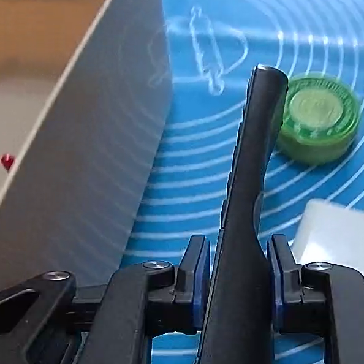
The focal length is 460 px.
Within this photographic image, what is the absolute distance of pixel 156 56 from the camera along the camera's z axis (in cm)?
21.1

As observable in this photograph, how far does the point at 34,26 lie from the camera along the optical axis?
275 millimetres

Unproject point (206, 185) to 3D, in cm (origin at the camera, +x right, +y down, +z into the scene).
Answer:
(1.3, 0.2, 23.8)

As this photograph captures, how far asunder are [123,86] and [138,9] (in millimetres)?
31

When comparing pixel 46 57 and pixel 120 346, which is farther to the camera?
pixel 46 57

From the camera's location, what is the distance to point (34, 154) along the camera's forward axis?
11.8 cm

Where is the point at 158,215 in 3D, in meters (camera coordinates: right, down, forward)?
(-0.012, 0.017, 0.233)

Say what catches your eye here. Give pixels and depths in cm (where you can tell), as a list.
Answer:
- green round tin (319, 120): 22.6 cm
- bin (95, 55): 14.1 cm
- long black remote-like bar (251, 177)

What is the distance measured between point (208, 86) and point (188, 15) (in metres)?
0.072

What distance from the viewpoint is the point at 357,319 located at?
0.074m

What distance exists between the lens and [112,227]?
19.2 centimetres

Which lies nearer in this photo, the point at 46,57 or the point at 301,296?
the point at 301,296

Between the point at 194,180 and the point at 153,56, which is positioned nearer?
the point at 153,56

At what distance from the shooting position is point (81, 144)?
146 millimetres

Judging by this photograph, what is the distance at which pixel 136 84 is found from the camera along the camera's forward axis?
0.190 meters

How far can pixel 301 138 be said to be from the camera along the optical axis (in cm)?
22.2

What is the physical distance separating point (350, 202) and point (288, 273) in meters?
0.133

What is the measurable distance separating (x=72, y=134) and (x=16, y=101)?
17.6 centimetres
